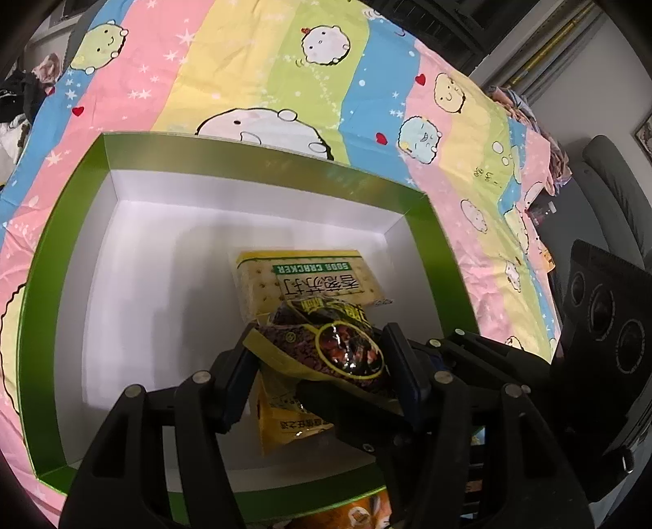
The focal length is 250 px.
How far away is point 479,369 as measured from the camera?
0.106m

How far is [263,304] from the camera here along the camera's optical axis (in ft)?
0.481

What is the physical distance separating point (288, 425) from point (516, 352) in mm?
144

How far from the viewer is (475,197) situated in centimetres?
45.9

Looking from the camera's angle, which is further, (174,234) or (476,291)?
(476,291)

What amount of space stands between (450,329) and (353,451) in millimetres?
118

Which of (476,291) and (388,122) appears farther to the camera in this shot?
(388,122)

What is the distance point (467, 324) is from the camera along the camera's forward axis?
162 millimetres

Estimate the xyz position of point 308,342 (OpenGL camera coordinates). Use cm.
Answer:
(-0.7, -2.8, -8.8)

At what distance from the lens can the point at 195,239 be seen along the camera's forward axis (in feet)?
0.559

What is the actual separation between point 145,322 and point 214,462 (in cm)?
12.6

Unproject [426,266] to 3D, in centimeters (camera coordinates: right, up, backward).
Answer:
(8.8, 0.0, -20.7)

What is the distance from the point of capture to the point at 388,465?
65mm

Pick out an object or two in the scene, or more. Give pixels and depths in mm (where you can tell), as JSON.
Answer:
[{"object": "dark snack pouch", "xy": [342, 350], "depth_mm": 88}, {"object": "soda cracker pack", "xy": [314, 281], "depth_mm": 170}, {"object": "green box", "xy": [61, 252]}, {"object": "striped cartoon sheet", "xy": [253, 81], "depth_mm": 252}]

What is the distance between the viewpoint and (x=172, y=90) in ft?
0.675

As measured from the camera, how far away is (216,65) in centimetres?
21.5

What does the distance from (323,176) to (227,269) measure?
9.9cm

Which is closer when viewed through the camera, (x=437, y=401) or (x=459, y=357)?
(x=437, y=401)
